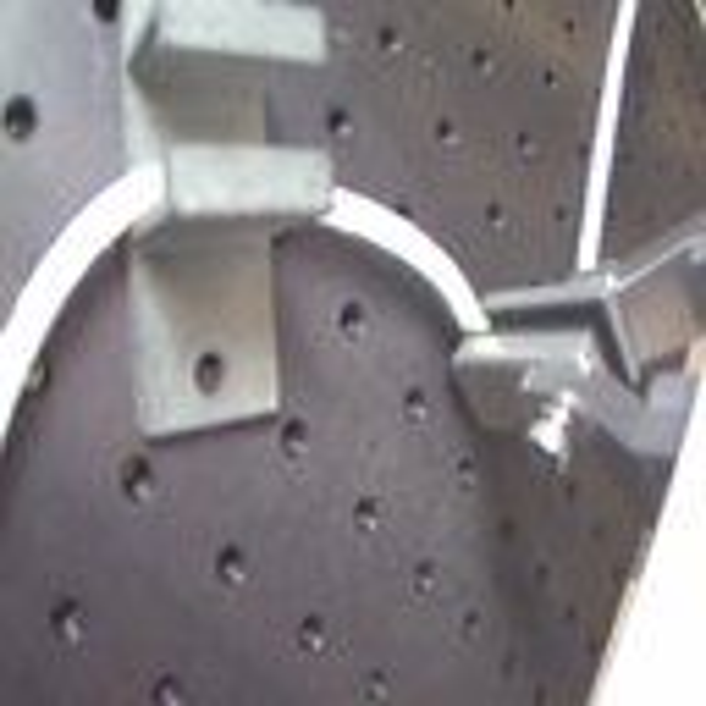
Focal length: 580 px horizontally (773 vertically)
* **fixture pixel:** [217, 206]
